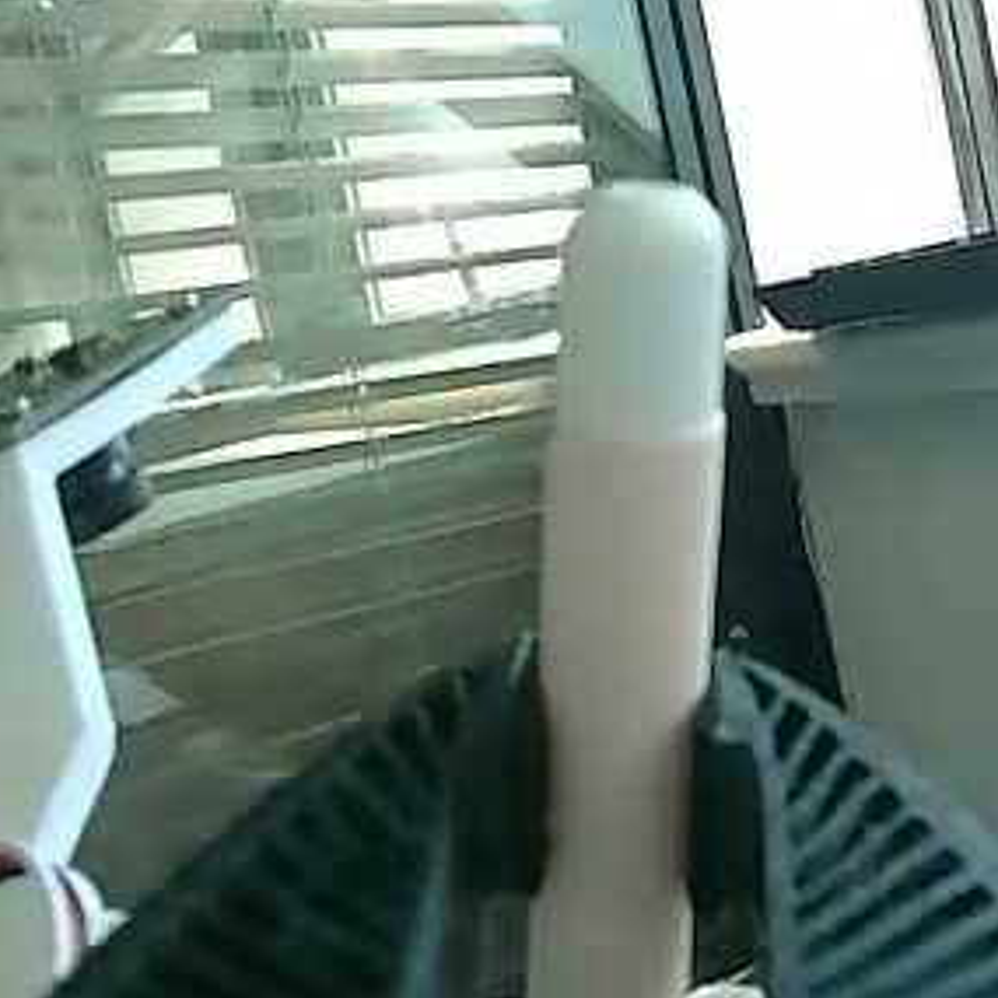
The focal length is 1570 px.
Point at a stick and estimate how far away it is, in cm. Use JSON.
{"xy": [639, 463], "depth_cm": 10.9}
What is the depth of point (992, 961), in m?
0.091
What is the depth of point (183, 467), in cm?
64.5
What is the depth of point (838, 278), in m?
0.629
